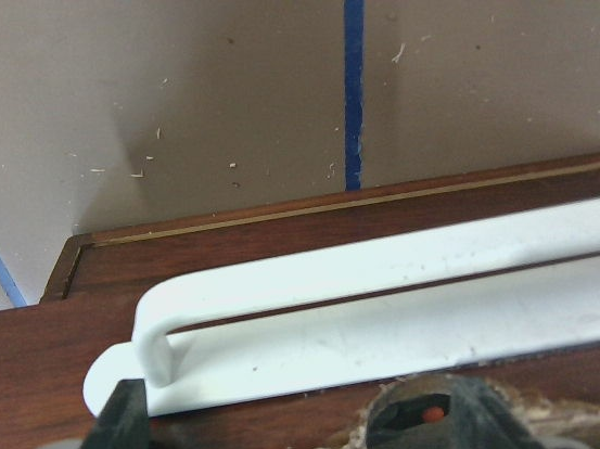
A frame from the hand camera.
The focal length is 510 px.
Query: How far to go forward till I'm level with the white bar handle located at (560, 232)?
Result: 0.021 m
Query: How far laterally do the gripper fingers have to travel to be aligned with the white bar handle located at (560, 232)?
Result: right 0.088 m
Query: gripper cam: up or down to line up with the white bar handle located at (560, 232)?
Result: up
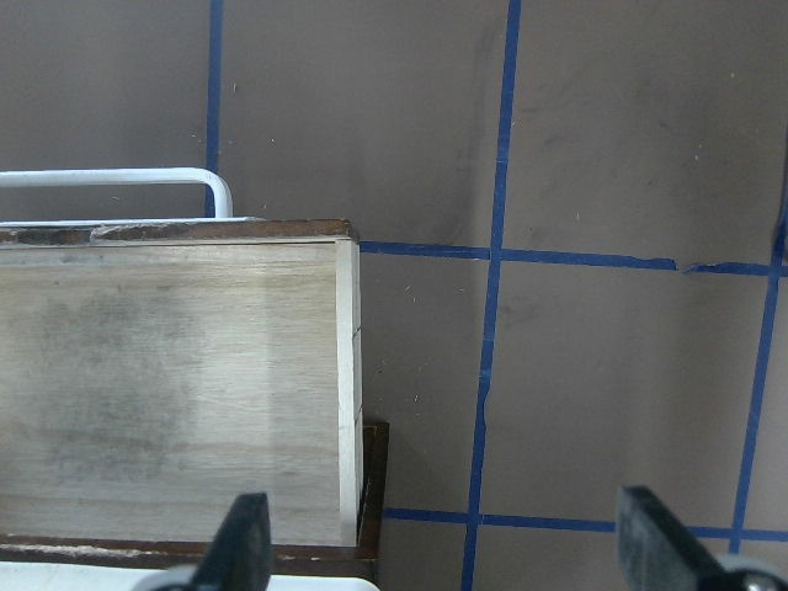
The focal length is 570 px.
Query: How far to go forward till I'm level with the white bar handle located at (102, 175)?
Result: 0.182 m
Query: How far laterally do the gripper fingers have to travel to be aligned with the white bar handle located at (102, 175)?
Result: left 0.185 m
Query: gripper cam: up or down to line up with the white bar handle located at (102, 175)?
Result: up
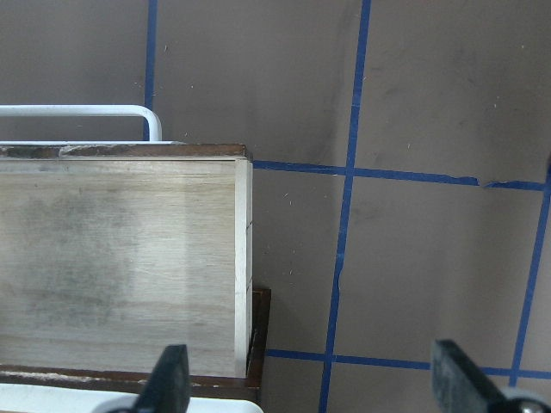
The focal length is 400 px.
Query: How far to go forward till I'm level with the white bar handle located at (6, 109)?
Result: 0.174 m
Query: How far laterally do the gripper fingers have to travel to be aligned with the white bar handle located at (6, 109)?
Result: left 0.234 m
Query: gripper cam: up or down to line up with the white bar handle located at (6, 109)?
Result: up
